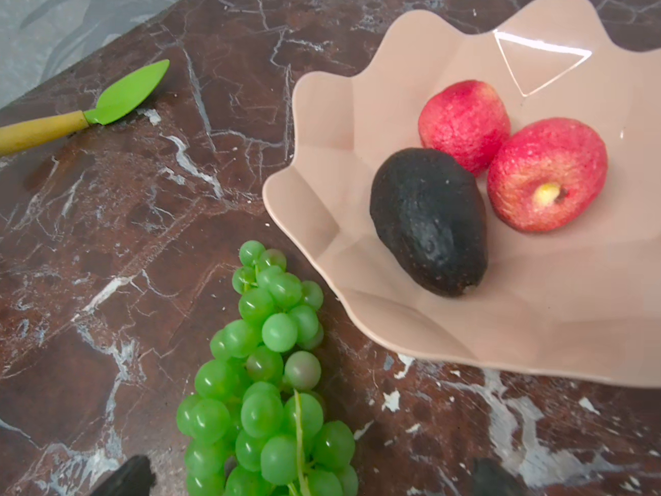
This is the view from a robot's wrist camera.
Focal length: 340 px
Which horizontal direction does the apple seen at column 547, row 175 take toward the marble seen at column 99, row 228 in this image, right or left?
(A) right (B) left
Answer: B
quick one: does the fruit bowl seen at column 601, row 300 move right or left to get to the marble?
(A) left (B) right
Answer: A
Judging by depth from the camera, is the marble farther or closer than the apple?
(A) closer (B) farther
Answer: B
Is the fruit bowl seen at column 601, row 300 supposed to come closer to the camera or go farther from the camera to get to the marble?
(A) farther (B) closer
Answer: A
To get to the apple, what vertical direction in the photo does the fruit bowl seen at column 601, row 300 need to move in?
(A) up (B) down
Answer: A
